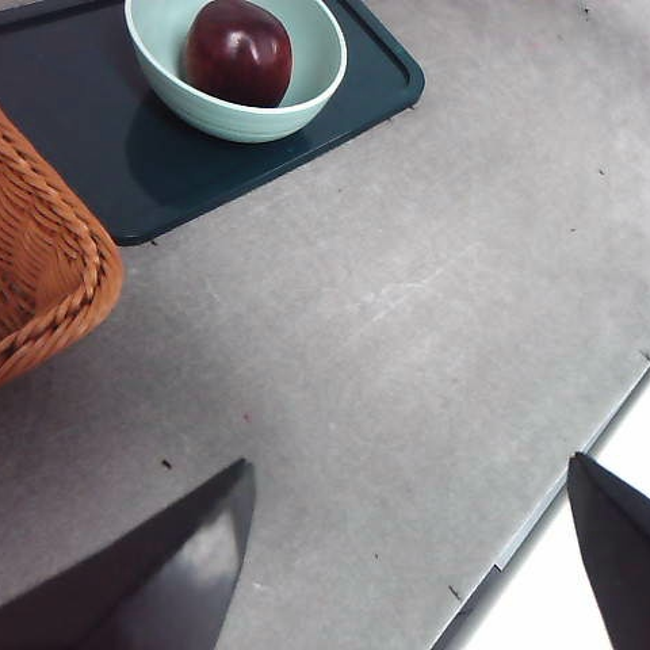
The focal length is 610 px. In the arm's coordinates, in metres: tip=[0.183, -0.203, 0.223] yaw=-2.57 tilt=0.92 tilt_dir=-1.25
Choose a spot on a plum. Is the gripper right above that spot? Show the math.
Plum: at (239, 52)
Spot straight below the gripper: (280, 594)
Error right in the image ≈ -0.061 m
Error up in the image ≈ 0.265 m
Image right, in the arm's axes = (cos(yaw), sin(yaw)) = (cos(-2.57), sin(-2.57)) = (-0.841, -0.541)
Image up, in the arm's axes = (-sin(yaw), cos(yaw)) = (0.541, -0.841)
Move = error right × image right + error up × image up = -0.061 × (-0.841, -0.541) + 0.265 × (0.541, -0.841) = (0.195, -0.190) m
New position = tip + move = (0.183, -0.203) + (0.195, -0.190) = (0.378, -0.393) m
Distance to move = √(0.195² + (-0.190)²) = 0.272 m
Lined up (within 0.02 m)? 0.272 ≥ 0.02, so no
